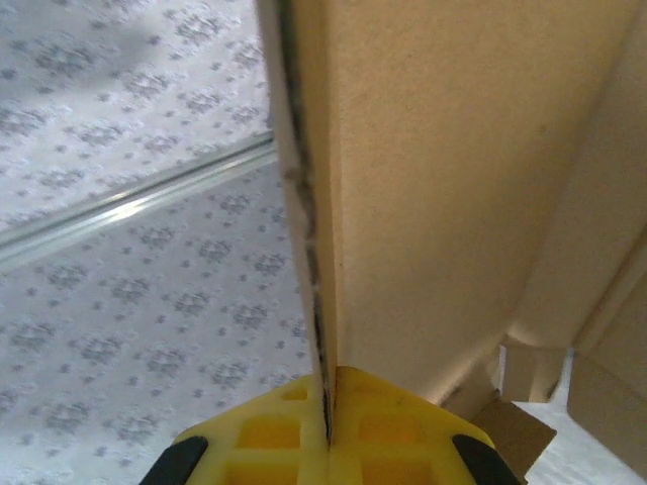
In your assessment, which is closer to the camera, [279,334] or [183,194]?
[279,334]

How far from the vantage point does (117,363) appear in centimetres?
52.7

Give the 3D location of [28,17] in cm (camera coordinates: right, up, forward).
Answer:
(-23.7, 18.1, 31.4)

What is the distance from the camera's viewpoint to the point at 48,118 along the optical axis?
406 mm

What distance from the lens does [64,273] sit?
21.68 inches

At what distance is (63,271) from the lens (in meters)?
0.551

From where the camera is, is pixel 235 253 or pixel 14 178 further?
pixel 235 253

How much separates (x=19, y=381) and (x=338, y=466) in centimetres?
60.5

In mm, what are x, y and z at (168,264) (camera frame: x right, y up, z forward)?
(-233, -32, 587)

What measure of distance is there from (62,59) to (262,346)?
1.357 ft

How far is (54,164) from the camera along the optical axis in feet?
1.525

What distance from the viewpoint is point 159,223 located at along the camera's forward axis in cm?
60.5

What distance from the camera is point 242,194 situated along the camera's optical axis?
0.653 meters

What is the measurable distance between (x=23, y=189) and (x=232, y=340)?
32.4 cm

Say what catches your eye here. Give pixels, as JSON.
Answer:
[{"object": "thin upright cardboard panel", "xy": [456, 183]}]

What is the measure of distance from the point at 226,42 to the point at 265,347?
402mm

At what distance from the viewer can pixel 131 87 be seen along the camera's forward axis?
428 mm

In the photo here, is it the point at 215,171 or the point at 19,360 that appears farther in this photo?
the point at 215,171
